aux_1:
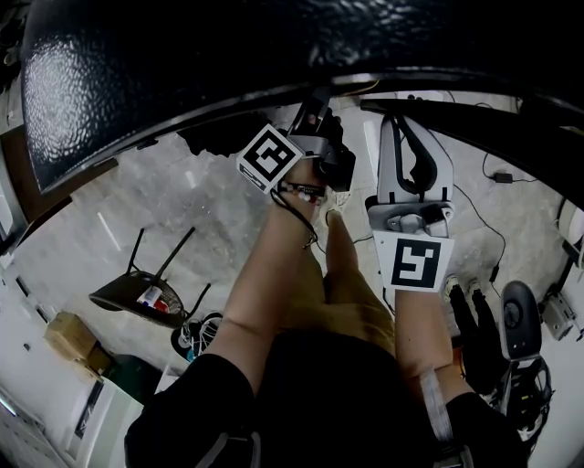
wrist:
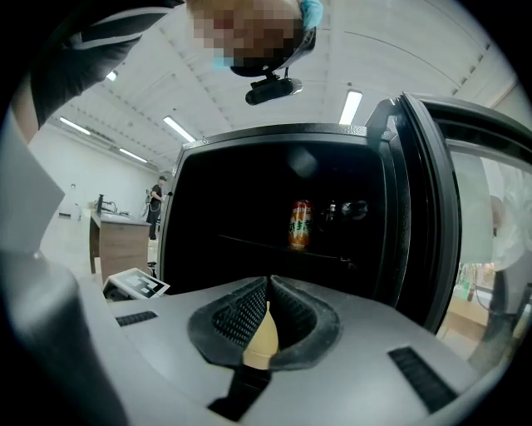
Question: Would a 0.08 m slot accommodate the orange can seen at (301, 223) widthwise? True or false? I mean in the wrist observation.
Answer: true

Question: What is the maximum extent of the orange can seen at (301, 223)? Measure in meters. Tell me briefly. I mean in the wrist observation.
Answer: around 0.118 m

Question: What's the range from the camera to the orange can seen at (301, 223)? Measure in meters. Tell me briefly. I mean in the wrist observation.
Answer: Approximately 0.290 m.

